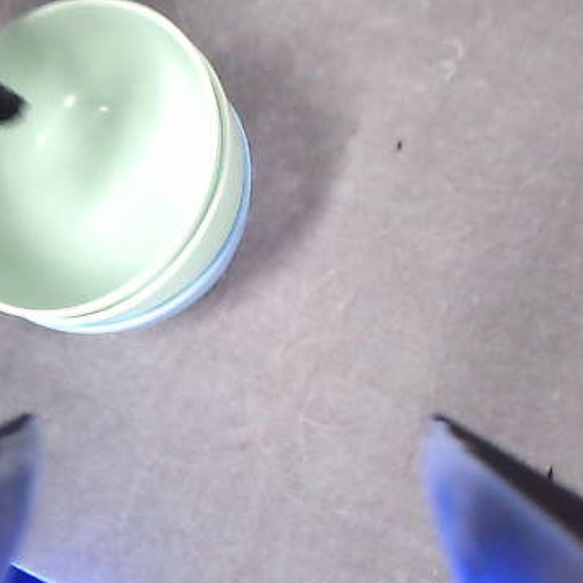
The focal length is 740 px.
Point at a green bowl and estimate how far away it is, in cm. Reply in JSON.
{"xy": [63, 207], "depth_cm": 36.6}
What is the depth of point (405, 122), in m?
0.36
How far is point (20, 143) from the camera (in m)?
0.35
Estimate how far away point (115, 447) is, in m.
0.35
